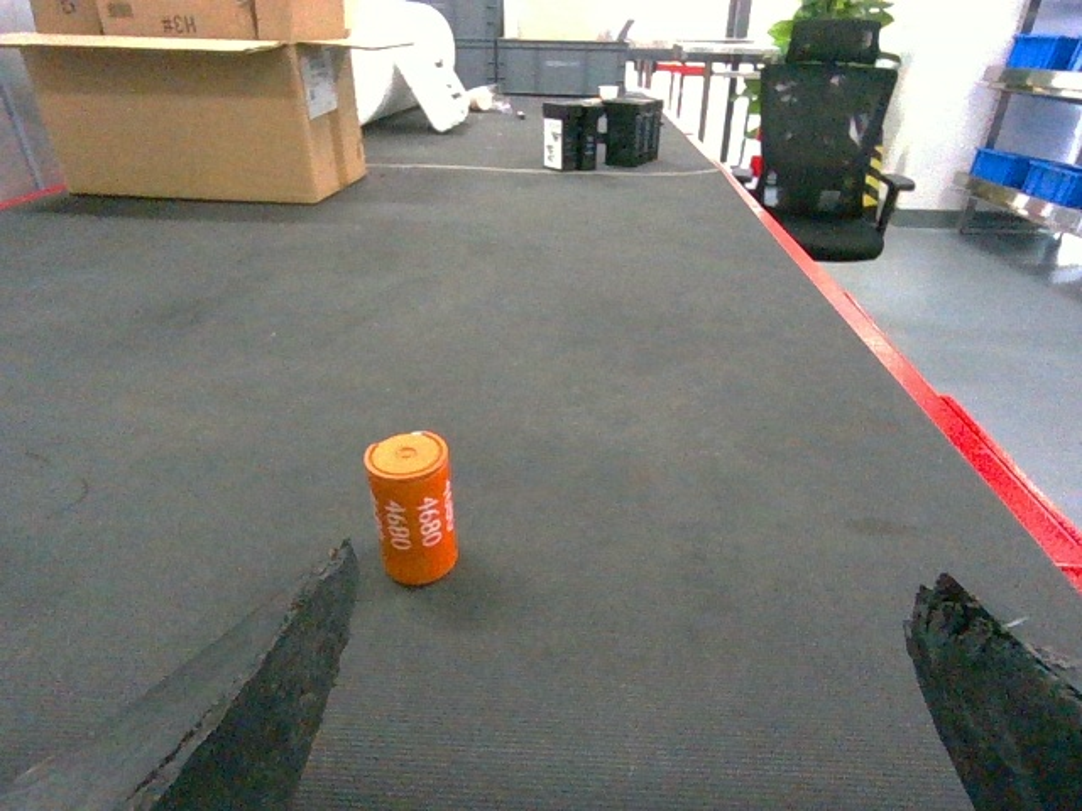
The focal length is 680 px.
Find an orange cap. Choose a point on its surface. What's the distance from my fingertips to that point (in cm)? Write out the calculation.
Where the fingertips would meet: pixel (613, 574), depth ~ 10.1 cm
Orange cap: pixel (413, 507), depth ~ 36.5 cm
Ahead = object depth - fingertip depth = 36.5 - 10.1 = 26.4 cm
Right of the fingertips ~ -8.4 cm
Down from the fingertips ~ 2.4 cm
Distance = sqrt(ahead**2 + right**2 + down**2) = sqrt(26.4**2 + (-8.4)**2 + 2.4**2) = 27.8 cm
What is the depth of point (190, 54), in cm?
105.2
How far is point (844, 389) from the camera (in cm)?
62.7
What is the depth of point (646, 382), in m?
0.63
